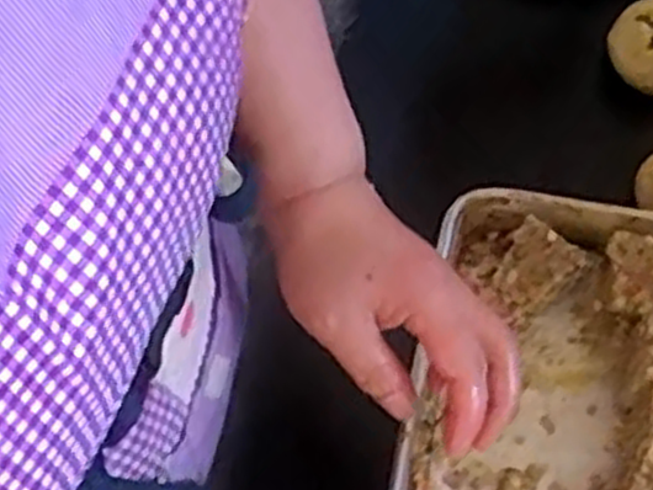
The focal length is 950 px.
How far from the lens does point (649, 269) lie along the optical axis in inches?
24.49

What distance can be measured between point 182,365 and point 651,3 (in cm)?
54.0

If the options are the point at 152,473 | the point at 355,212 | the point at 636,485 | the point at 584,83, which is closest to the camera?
the point at 152,473

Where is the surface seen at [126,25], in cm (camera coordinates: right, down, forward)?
(-5.2, -5.7, 25.7)

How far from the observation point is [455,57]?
90.7 centimetres

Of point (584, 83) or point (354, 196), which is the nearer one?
point (354, 196)

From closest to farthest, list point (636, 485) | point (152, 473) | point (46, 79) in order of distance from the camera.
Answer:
point (46, 79)
point (152, 473)
point (636, 485)

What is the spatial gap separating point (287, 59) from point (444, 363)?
15.4 cm

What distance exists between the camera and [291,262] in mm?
435

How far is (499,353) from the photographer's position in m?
0.434

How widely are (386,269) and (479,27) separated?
1.761 ft

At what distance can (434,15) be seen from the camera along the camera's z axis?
2.998ft

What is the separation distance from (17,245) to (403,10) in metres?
0.739

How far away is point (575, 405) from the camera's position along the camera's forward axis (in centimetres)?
62.7

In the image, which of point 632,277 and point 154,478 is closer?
point 154,478

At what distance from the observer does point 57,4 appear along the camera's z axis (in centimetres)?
23.6

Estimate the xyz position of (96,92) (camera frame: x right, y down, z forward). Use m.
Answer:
(-0.057, -0.038, 0.247)

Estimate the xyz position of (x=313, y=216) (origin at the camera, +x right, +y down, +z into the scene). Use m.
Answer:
(-0.005, -0.013, 0.431)

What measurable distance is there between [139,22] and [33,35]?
36 millimetres

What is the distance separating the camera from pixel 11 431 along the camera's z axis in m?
0.284

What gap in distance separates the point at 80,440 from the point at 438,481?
328 millimetres

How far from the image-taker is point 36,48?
0.231 metres
